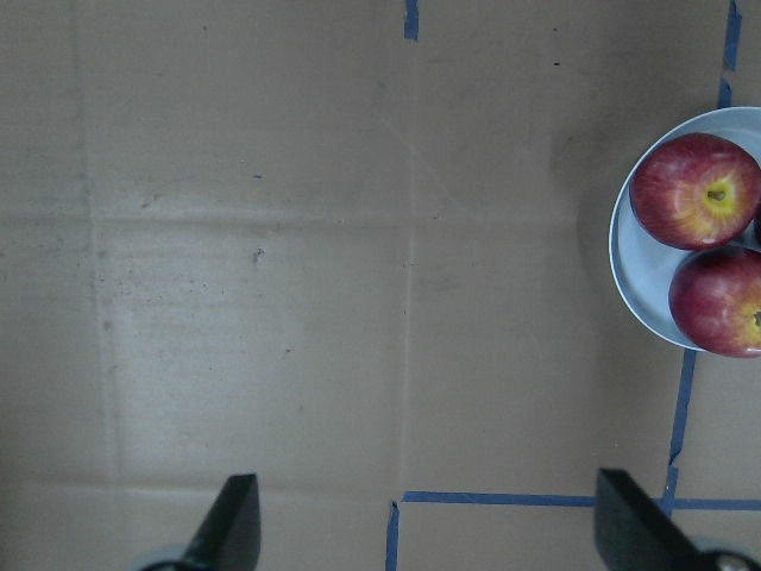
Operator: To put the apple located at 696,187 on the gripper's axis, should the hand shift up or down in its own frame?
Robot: Up.
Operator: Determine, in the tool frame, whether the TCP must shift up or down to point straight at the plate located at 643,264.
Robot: Up.
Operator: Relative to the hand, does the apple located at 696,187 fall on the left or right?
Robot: Right.
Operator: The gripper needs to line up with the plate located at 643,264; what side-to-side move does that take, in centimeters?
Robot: 18.8 cm to the right.
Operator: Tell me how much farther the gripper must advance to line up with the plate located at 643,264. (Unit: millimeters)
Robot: Roughly 276 mm.
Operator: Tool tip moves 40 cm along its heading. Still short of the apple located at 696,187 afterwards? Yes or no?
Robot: No.
